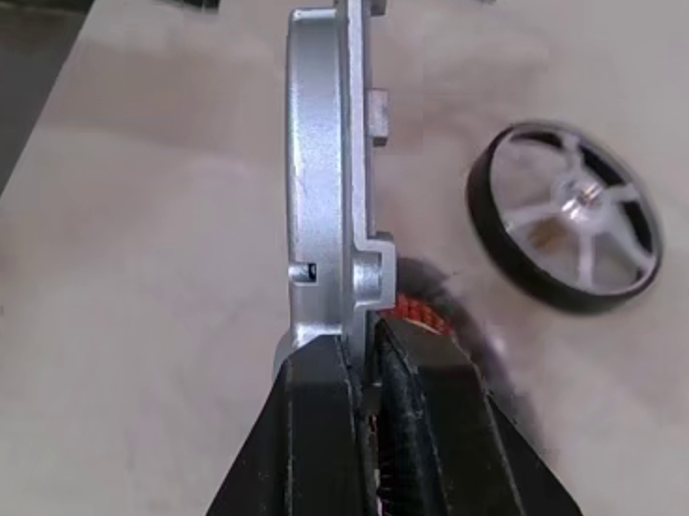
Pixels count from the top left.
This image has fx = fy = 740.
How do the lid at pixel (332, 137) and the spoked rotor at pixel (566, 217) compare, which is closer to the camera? The lid
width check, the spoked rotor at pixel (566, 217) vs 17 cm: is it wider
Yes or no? No
